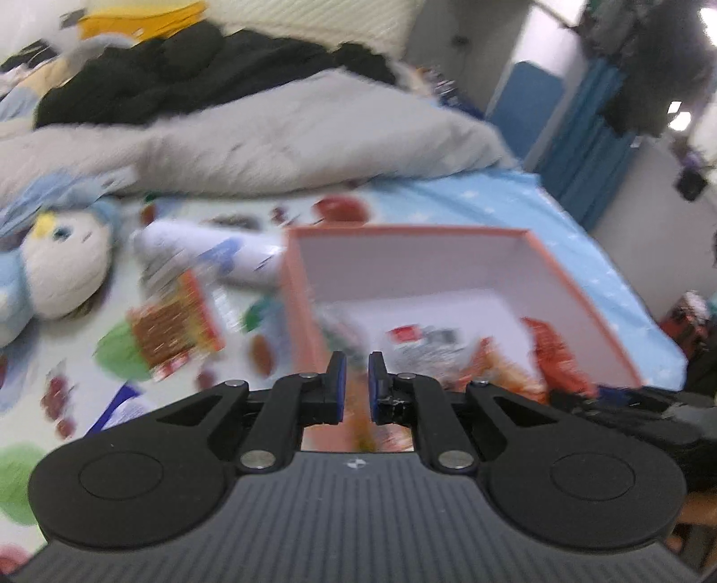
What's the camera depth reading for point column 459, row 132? 26.9 in
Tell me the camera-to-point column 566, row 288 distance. 14.7 in
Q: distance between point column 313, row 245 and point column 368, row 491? 11.2 in
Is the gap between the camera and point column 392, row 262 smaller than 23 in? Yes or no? yes
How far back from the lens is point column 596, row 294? 22.6 in
